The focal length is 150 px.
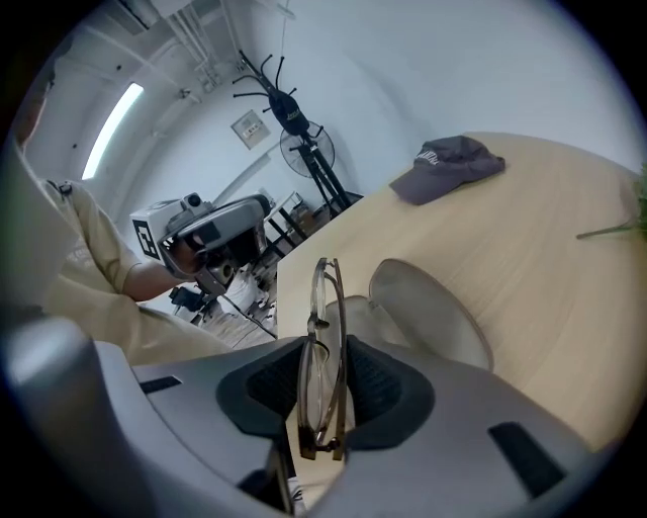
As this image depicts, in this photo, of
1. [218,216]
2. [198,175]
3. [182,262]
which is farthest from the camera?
[198,175]

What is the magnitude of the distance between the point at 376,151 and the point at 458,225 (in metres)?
1.507

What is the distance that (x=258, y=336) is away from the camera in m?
1.772

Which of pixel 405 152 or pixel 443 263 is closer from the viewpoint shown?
pixel 443 263

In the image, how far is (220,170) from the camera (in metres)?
2.368

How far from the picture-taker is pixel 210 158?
2201 mm

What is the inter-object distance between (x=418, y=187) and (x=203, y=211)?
0.416m

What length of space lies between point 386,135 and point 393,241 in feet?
4.216

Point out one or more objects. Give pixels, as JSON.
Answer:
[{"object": "open glasses case", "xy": [437, 316]}]

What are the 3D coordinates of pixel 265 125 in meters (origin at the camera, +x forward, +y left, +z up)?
(2.225, 1.112, 2.539)

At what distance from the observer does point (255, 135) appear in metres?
2.257

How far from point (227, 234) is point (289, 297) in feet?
0.837

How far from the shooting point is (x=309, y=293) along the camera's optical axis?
0.333 m

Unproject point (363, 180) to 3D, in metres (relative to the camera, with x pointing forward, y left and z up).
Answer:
(2.026, -0.558, 1.159)

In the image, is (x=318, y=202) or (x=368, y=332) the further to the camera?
(x=318, y=202)

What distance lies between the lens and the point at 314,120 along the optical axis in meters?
1.804

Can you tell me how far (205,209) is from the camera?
17.9cm

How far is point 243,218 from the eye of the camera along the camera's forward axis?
13.5cm
